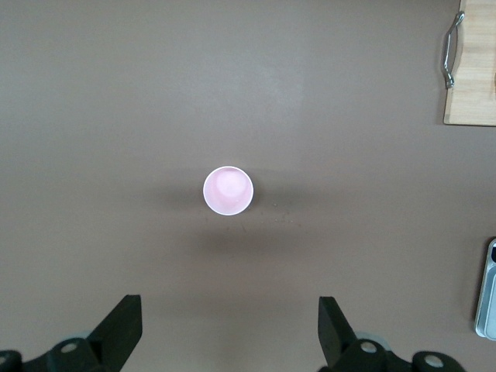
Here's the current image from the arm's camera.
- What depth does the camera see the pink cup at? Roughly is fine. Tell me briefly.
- Approximately 53 centimetres.
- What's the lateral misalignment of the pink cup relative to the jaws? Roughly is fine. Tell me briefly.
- Best guess: 3 centimetres left.
